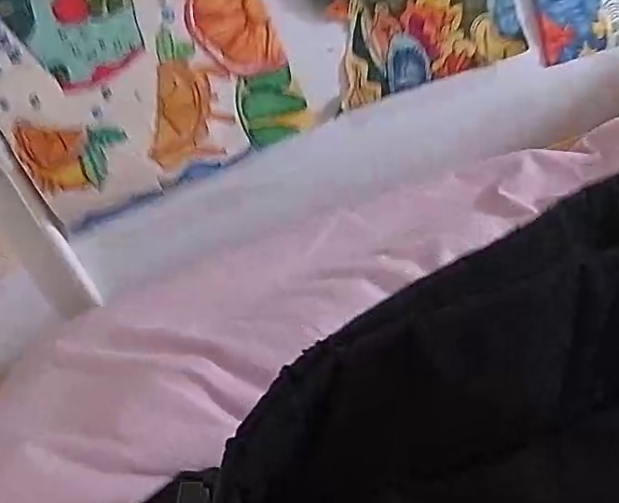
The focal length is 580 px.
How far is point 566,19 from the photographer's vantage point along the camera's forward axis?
558 mm

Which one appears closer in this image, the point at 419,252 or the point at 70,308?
the point at 419,252

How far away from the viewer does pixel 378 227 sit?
0.511 metres

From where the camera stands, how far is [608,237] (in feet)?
0.744

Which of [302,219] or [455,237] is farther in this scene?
[302,219]

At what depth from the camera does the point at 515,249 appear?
0.830 feet

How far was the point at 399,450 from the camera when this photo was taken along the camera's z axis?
0.552 feet

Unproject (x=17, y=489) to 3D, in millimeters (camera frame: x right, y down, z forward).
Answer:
(-206, 166, 344)

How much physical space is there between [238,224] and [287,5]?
0.223 meters

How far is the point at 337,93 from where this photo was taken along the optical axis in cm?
54.3

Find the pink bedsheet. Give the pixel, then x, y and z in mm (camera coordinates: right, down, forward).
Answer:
(231, 312), at (-62, 49, 454)

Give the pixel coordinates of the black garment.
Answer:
(604,452)

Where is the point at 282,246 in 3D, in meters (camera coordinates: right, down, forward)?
(-0.024, -0.005, 0.522)

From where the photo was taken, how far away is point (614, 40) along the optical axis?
58.5 centimetres

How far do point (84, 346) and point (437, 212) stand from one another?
0.330m

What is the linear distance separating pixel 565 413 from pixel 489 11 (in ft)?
1.609

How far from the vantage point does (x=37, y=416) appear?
397 mm

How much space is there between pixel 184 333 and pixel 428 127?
0.331 meters

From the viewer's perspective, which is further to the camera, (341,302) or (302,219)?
(302,219)
